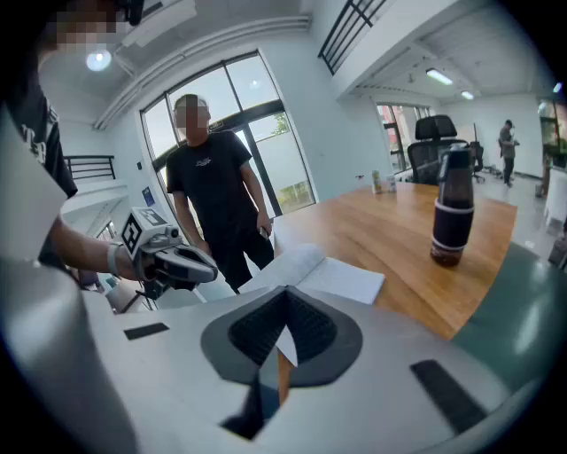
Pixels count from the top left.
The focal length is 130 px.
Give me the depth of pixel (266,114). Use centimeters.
Approx. 256.7 centimeters.

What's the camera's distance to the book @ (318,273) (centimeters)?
Approx. 35.0 centimeters.

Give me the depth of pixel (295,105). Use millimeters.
Approx. 2342 millimeters.

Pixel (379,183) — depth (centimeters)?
Approx. 74.4 centimeters.

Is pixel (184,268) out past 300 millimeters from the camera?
No.

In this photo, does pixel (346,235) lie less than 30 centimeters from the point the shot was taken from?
No.

